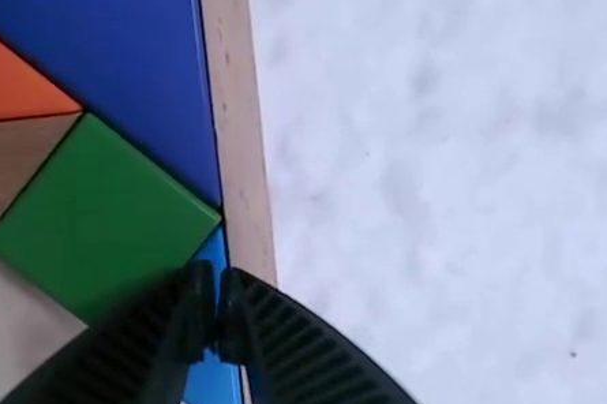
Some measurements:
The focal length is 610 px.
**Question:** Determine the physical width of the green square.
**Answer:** 3.3 cm.

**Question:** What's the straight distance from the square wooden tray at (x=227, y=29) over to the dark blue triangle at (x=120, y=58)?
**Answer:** 2.3 cm.

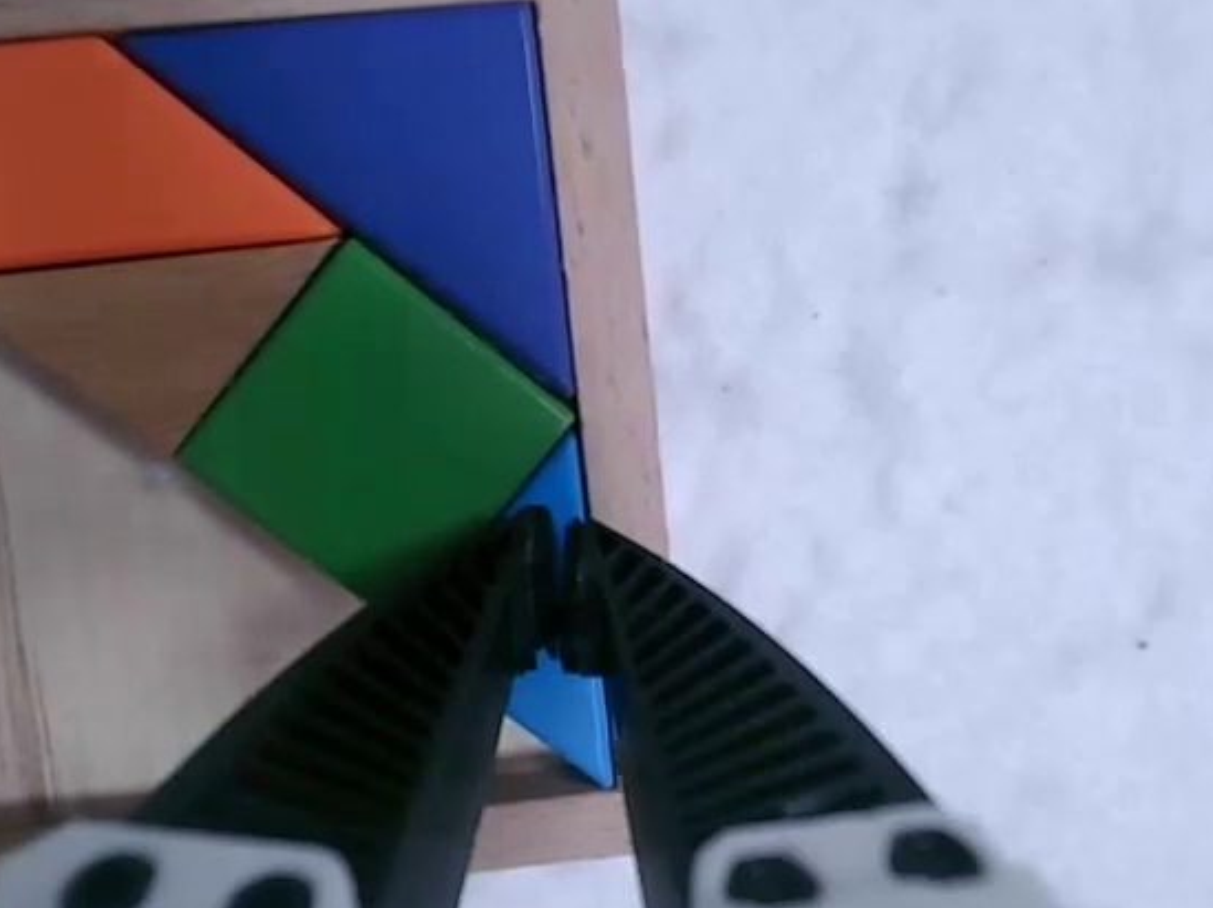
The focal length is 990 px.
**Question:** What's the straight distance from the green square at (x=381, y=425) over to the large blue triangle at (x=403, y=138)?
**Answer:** 3.6 cm.

